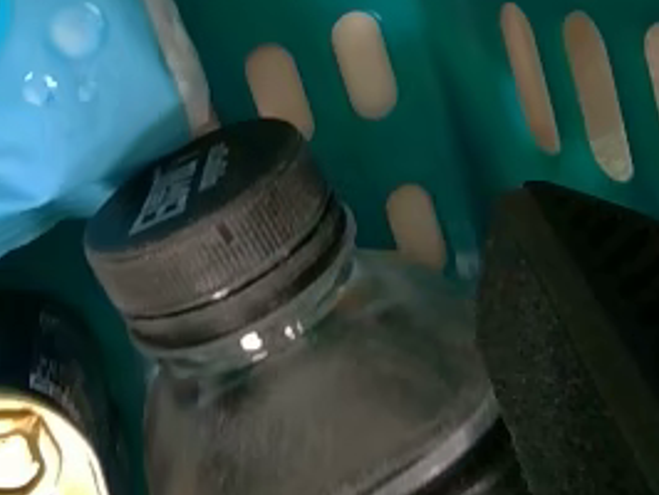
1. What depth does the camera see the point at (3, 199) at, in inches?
5.9 in
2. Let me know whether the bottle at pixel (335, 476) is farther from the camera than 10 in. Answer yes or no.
No
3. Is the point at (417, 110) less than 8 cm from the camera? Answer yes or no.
No
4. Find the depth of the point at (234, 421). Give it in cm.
15.2 cm
